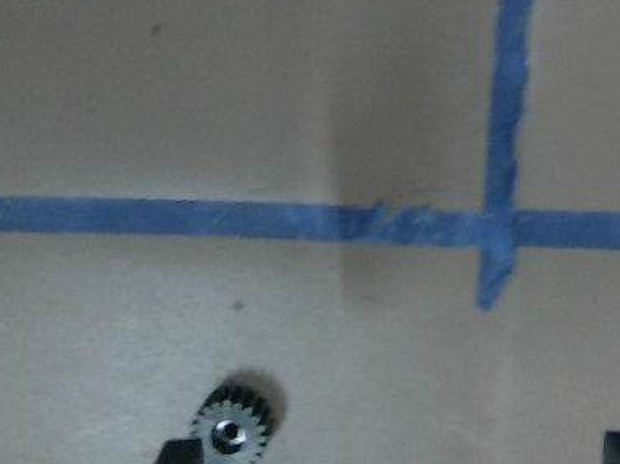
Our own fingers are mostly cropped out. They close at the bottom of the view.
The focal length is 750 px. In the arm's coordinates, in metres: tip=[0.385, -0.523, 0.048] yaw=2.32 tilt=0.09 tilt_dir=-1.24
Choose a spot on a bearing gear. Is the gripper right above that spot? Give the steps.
Bearing gear: at (231, 427)
Spot straight below the gripper: (402, 382)
Error right in the picture ≈ -0.048 m
Error up in the picture ≈ -0.012 m
Picture right, in the arm's axes = (cos(yaw), sin(yaw)) = (cos(2.32), sin(2.32)) = (-0.681, 0.732)
Picture up, in the arm's axes = (-sin(yaw), cos(yaw)) = (-0.732, -0.681)
Move = error right × picture right + error up × picture up = -0.048 × (-0.681, 0.732) + (-0.012) × (-0.732, -0.681) = (0.041, -0.027) m
Goal = tip + move = (0.385, -0.523) + (0.041, -0.027) = (0.426, -0.550) m
Length of the move = √(0.041² + (-0.027)²) = 0.049 m
Lined up (within 0.02 m)? 0.049 ≥ 0.02, so no
